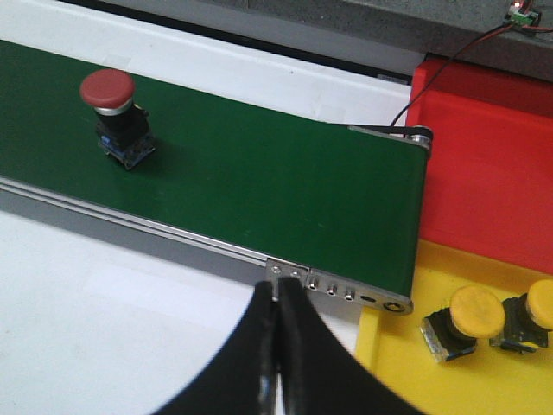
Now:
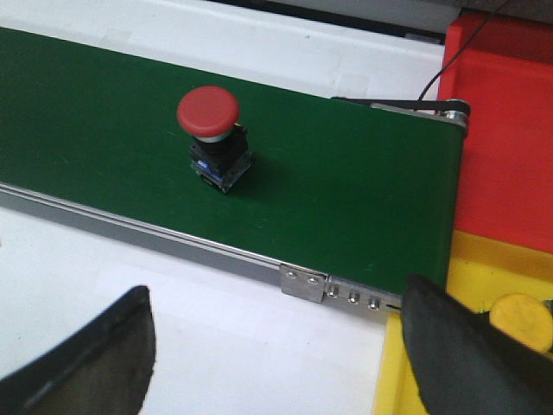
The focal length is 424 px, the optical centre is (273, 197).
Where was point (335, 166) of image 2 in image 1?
[316, 176]
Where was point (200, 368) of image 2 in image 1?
[184, 362]
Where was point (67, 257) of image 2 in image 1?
[59, 256]
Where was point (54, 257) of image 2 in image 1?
[47, 256]
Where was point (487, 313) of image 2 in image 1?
[448, 308]
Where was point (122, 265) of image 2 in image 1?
[112, 265]
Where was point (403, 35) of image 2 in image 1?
[376, 76]
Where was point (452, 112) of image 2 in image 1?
[417, 136]
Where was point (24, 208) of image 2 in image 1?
[19, 210]
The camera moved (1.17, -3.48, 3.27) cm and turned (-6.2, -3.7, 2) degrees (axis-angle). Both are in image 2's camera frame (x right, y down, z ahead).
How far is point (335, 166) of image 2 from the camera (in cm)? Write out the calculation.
Match in image 1: (316, 176)
Lens distortion: small
Corrected for the turn = (316, 176) rotated by (6.2, 3.7, -2) degrees = (343, 127)
Parallax in y = 127 - 166 = -39 px
Pixels from centre = 127 - 197 = -70 px
Depth = (focal length * move down - pixels from centre * move ahead) / parallax = (424 * (-3.48) - (-70) * 3.27) / (-39) = (-1475.52 - (-228.9)) / (-39) = -1246.62 / (-39) = 32.0 cm
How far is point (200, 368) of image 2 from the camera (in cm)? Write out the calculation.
Match in image 1: (184, 362)
Lens distortion: small
Corrected for the turn = (184, 362) rotated by (6.2, 3.7, -2) degrees = (220, 312)
Parallax in y = 312 - 368 = -56 px
Pixels from centre = 312 - 197 = 115 px
Depth = (focal length * move down - pixels from centre * move ahead) / parallax = (424 * (-3.48) - 115 * 3.27) / (-56) = (-1475.52 - 376.05) / (-56) = -1851.57 / (-56) = 33.1 cm
